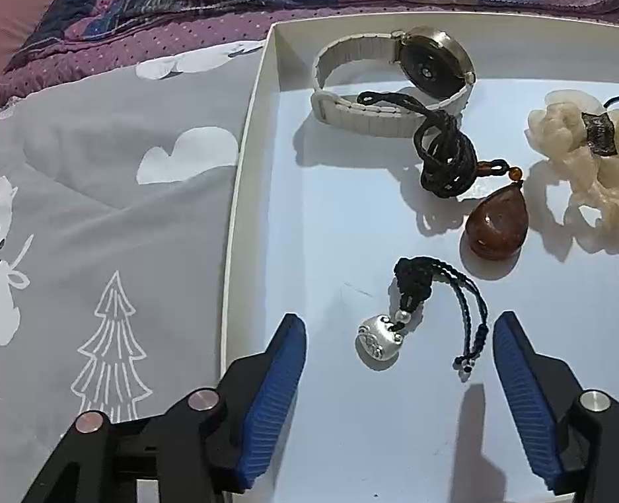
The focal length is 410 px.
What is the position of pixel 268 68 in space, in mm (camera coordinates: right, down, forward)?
(-24, -93, 195)

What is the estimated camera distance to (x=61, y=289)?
175mm

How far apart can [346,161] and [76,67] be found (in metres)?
1.06

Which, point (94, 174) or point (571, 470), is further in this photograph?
point (94, 174)

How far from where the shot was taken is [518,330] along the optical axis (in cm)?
9.7

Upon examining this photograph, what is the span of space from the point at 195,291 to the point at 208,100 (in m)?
0.12

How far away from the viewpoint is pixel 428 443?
0.12 meters

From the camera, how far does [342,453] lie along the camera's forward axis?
4.84 inches

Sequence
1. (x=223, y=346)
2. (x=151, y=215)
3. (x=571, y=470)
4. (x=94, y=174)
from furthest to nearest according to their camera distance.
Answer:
(x=94, y=174), (x=151, y=215), (x=223, y=346), (x=571, y=470)

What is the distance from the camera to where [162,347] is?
0.15 metres

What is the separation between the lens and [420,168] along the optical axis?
0.583 feet

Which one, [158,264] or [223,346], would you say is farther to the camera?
[158,264]

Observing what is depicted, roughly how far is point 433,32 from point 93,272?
0.649ft

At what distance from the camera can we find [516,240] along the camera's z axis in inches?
5.61

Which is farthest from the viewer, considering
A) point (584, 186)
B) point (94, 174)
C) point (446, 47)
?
point (94, 174)

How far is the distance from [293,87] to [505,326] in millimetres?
178

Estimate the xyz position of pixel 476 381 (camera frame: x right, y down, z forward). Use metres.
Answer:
(0.055, 0.046, 0.127)

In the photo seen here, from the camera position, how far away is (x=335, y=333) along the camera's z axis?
0.476 ft

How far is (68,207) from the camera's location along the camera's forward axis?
0.666ft

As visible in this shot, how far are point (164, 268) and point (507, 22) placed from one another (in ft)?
0.74

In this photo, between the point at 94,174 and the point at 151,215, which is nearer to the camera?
the point at 151,215

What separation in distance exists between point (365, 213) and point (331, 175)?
0.03m

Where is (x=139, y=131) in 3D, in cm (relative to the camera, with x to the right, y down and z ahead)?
(-10.4, -6.8, 22.3)
